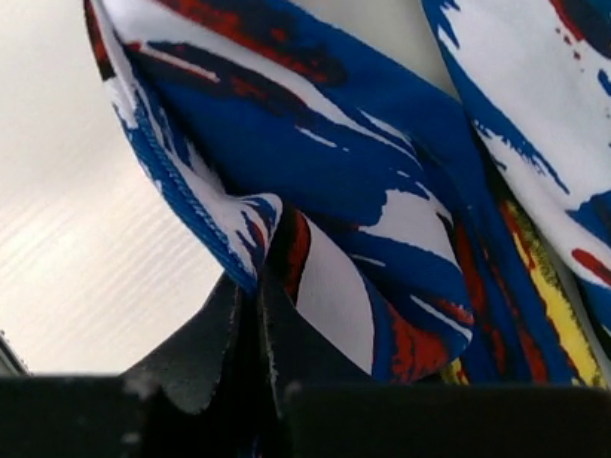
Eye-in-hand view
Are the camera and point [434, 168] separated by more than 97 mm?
Yes.
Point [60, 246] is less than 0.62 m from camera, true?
Yes.
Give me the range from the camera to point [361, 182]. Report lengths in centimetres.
21.2 cm.
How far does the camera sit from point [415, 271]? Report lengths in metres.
0.209 m.
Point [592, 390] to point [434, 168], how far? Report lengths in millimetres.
195 mm.
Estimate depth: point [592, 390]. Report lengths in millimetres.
37 mm.
